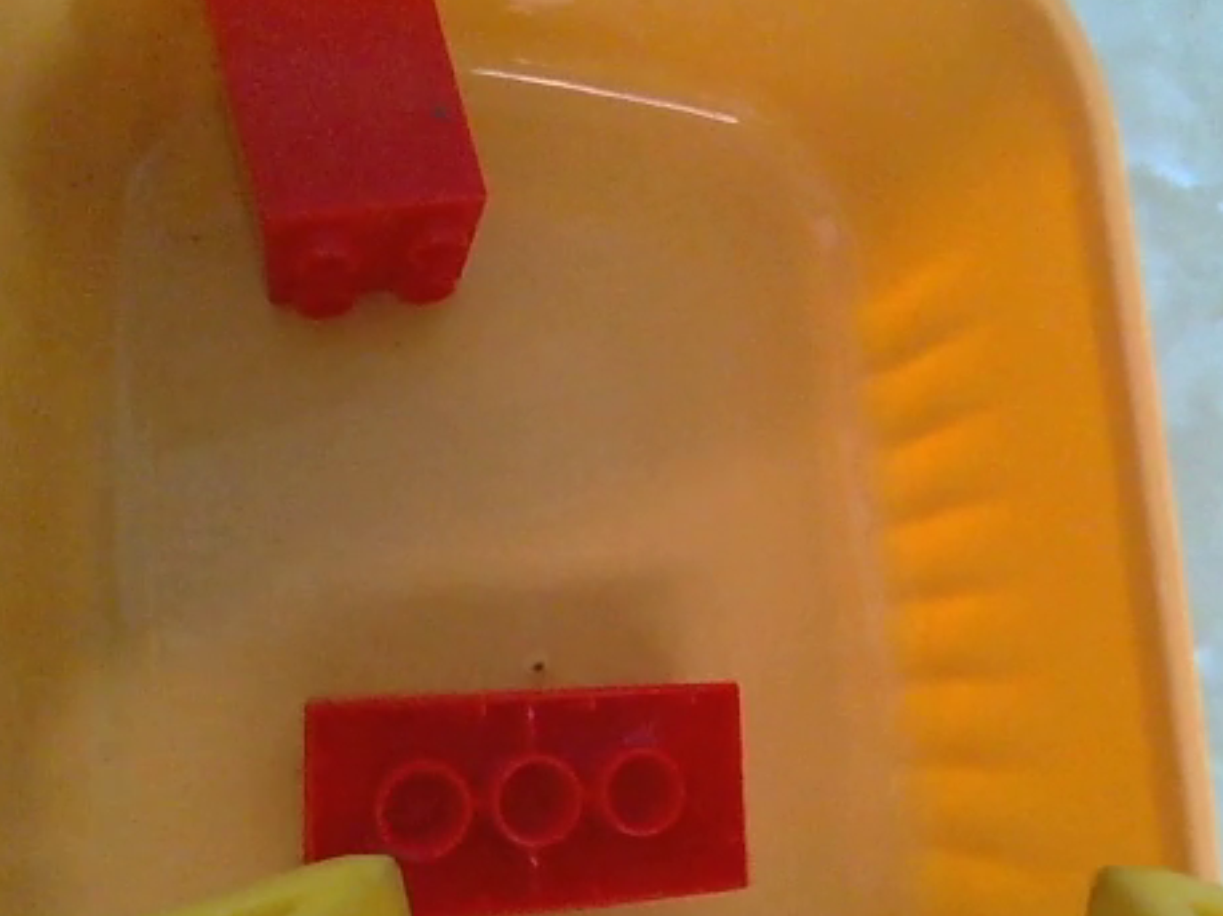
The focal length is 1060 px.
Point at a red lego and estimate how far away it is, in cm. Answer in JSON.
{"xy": [337, 68], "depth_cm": 14.8}
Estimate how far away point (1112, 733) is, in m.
0.159
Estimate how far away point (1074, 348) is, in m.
0.166
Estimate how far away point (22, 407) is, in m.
0.138
